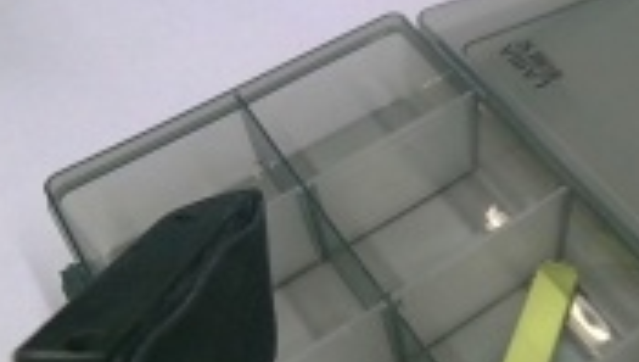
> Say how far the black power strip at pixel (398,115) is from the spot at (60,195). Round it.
not in the image
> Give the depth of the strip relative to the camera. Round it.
0.24m
